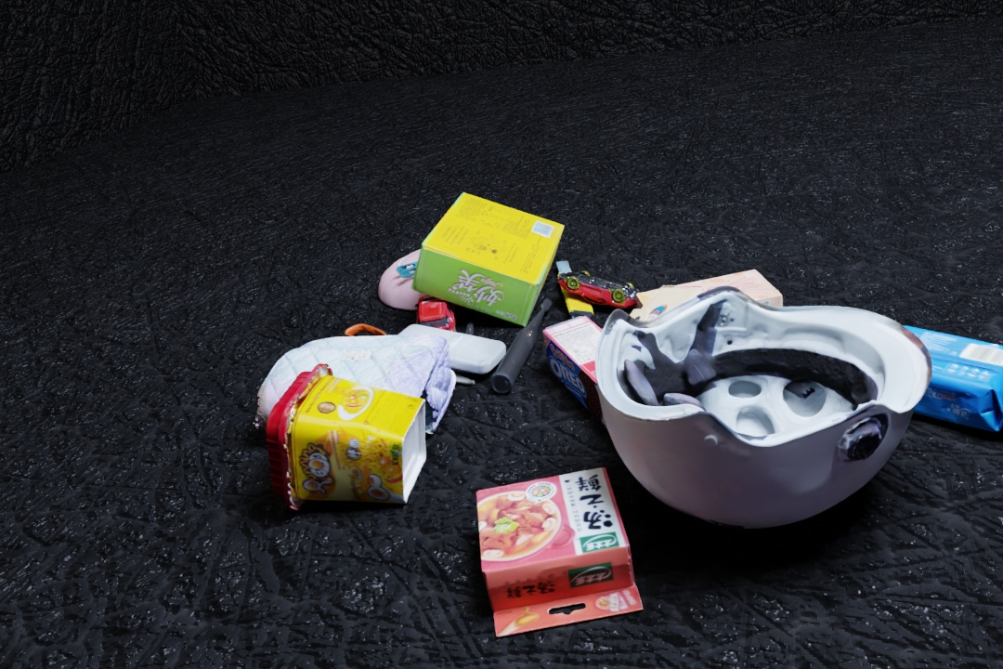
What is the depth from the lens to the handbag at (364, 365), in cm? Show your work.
Opposite edges: (265, 378), (455, 384)
True span across the view ≈ 20.7 cm
Span in the image = sqrt((455 - 265)^2 + (384 - 378)^2) = 190 px
Focal length ≈ 850 px
Depth = focal length * true span / span in the image = 850 * 20.7 / 190 = 92.6 cm
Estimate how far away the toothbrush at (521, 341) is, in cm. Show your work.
Opposite edges: (547, 298), (496, 393)
True span across the view ≈ 12.9 cm
Span in the image = sqrt((547 - 496)^2 + (393 - 298)^2) = 108 px
Depth = focal length * true span / span in the image = 850 * 12.9 / 108 = 101.5 cm
